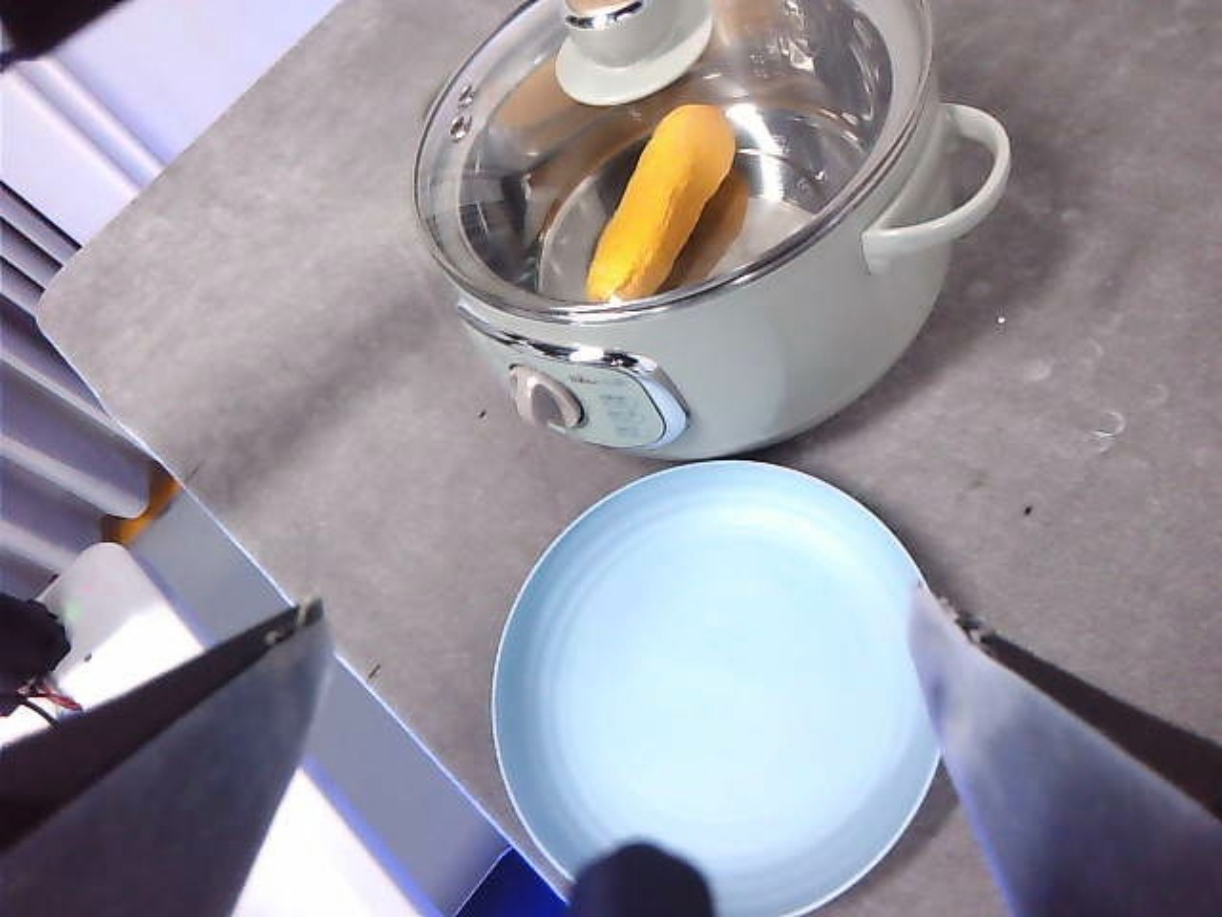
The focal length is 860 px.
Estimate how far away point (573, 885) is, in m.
0.350
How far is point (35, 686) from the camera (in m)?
0.527
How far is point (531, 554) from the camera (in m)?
0.460
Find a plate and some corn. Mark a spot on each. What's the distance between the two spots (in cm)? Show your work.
Plate: at (716, 677), depth ≈ 38.9 cm
Corn: at (663, 201), depth ≈ 42.2 cm
Difference across the image ≈ 22.6 cm
Depth difference = 42.2 - 38.9 = 3.3 cm
Straight-line distance = sqrt(difference across the image^2 + depth difference^2) = sqrt(22.6^2 + 3.3^2) = 22.8 cm
